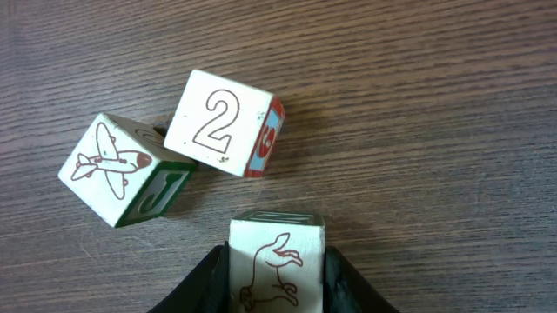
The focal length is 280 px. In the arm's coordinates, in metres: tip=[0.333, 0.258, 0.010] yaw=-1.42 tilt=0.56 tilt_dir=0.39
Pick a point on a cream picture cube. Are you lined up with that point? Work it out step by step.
Cream picture cube: pixel (277, 239)
Where the gripper would land: (275, 259)
Gap right in the picture ≈ 0.002 m
Gap up in the picture ≈ 0.008 m
Picture right, in the arm's axes = (cos(yaw), sin(yaw)) = (cos(-1.42), sin(-1.42)) = (0.150, -0.989)
Picture up, in the arm's axes = (-sin(yaw), cos(yaw)) = (0.989, 0.150)
Move = gap right · picture right + gap up · picture up = 0.002 · (0.150, -0.989) + 0.008 · (0.989, 0.150) = (0.008, -0.001) m
Goal = tip + move = (0.333, 0.258) + (0.008, -0.001) = (0.341, 0.257) m
Length of the move = √(0.008² + (-0.001)²) = 0.008 m
Lined up (within 0.02 m)? 0.008 < 0.02, so yes
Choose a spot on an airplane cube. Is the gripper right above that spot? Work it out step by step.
Airplane cube: pixel (126, 175)
Where the gripper would land: (275, 259)
Gap right in the picture ≈ -0.050 m
Gap up in the picture ≈ 0.027 m
Picture right, in the arm's axes = (cos(yaw), sin(yaw)) = (cos(-1.42), sin(-1.42)) = (0.150, -0.989)
Picture up, in the arm's axes = (-sin(yaw), cos(yaw)) = (0.989, 0.150)
Move = gap right · picture right + gap up · picture up = -0.050 · (0.150, -0.989) + 0.027 · (0.989, 0.150) = (0.019, 0.053) m
Goal = tip + move = (0.333, 0.258) + (0.019, 0.053) = (0.352, 0.311) m
Length of the move = √(0.019² + 0.053²) = 0.056 m
Lined up (within 0.02 m)? 0.056 ≥ 0.02, so no
